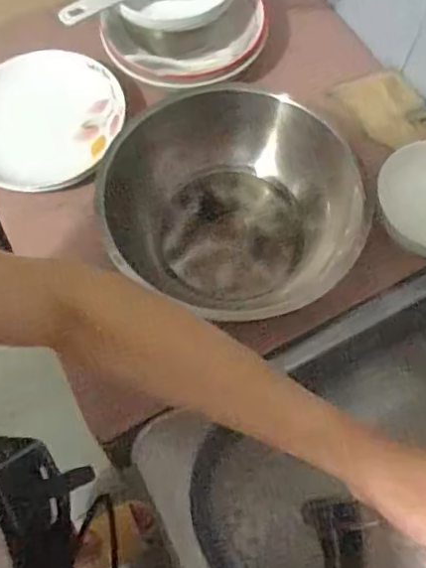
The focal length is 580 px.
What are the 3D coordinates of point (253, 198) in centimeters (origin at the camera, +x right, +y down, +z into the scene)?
(4.2, -8.9, 58.8)

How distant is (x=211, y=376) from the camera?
14.80 inches

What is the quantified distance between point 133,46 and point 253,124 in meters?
0.17

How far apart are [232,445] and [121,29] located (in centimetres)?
46.1

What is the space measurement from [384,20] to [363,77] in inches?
2.59

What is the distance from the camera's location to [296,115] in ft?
1.72

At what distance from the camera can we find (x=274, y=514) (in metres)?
0.64

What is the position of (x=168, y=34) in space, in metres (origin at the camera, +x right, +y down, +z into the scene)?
(-0.046, -0.263, 0.588)

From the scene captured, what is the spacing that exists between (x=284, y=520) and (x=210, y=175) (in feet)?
1.20

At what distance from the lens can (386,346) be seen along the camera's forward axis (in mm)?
684

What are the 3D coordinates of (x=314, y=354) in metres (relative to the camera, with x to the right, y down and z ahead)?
(0.095, 0.063, 0.556)

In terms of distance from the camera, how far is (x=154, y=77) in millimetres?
603

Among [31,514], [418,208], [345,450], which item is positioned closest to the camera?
[345,450]

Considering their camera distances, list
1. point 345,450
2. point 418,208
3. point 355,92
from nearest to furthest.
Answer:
point 345,450, point 418,208, point 355,92

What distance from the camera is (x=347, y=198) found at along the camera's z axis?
50.1 centimetres

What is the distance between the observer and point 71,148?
61.7cm

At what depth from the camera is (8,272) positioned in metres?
0.34

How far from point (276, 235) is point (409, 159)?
147 millimetres

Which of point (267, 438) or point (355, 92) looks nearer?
point (267, 438)

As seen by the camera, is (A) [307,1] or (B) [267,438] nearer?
(B) [267,438]

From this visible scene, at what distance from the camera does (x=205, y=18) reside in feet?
1.83

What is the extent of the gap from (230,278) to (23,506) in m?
0.26

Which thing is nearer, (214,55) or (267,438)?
(267,438)
